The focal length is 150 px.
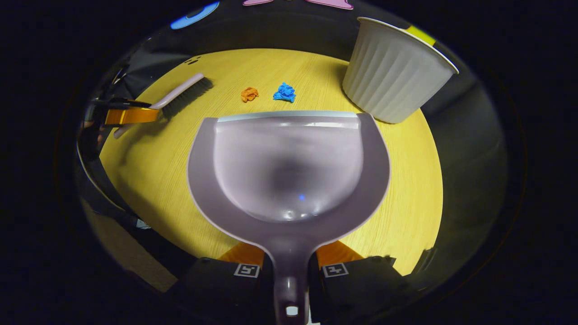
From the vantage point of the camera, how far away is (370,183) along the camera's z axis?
135mm

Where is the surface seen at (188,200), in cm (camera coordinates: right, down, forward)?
(-15.7, 6.0, 17.9)

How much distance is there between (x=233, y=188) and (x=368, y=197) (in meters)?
0.148

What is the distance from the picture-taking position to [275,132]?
0.169 metres

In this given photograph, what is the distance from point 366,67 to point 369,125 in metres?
0.146

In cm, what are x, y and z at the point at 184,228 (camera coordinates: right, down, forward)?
(-16.6, 11.1, 16.0)

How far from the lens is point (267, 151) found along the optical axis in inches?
6.64

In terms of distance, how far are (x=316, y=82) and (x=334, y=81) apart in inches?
2.23

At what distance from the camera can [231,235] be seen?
101mm

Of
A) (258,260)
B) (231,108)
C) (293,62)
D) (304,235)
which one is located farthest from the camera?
(293,62)

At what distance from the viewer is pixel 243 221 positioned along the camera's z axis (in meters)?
0.131

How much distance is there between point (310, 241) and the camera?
107 mm

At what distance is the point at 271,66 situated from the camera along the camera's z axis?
328 millimetres

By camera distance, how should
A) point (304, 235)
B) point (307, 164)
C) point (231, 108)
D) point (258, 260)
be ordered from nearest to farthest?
point (258, 260), point (304, 235), point (307, 164), point (231, 108)

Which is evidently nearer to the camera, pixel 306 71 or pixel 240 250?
pixel 240 250

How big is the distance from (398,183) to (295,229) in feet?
0.699

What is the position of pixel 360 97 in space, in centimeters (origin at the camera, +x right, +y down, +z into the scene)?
(14.6, -16.1, 24.2)

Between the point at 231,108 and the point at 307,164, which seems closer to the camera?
the point at 307,164

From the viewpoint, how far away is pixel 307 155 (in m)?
0.166

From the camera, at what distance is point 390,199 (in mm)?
198

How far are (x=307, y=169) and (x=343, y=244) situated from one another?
10.0 centimetres

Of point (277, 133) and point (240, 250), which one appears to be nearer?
point (240, 250)

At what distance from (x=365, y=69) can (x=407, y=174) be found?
0.796 feet
